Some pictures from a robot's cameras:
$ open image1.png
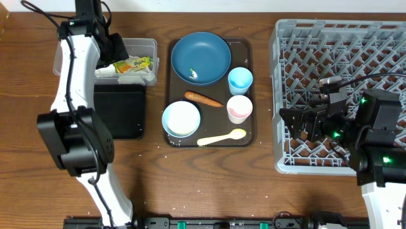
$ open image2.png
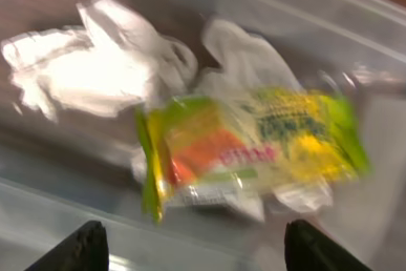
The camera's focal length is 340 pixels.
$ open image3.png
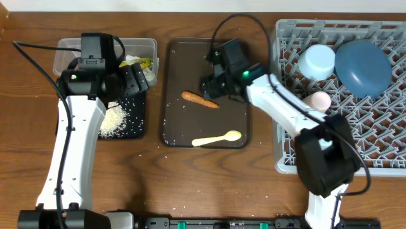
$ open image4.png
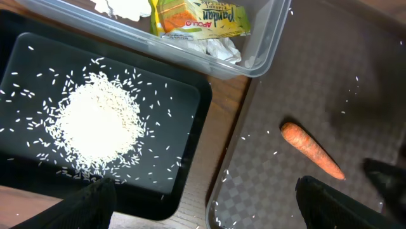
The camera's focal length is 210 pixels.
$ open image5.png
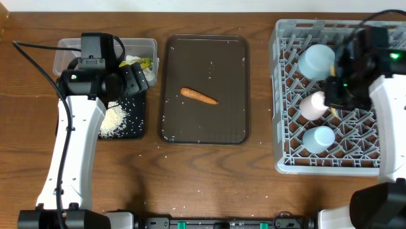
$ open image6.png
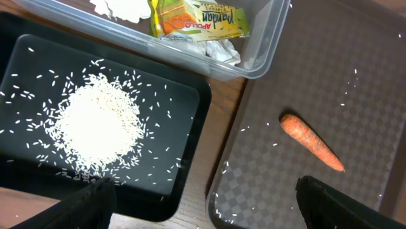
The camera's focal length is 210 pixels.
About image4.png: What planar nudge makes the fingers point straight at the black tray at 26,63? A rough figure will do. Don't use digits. two hundred thirty-one millimetres left; fifteen millimetres up
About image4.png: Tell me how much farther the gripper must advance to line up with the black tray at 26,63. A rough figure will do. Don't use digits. one hundred ninety-four millimetres
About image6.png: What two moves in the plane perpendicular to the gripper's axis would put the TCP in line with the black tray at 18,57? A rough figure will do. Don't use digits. two hundred forty millimetres left; twenty-three millimetres up
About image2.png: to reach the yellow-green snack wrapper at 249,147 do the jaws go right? yep
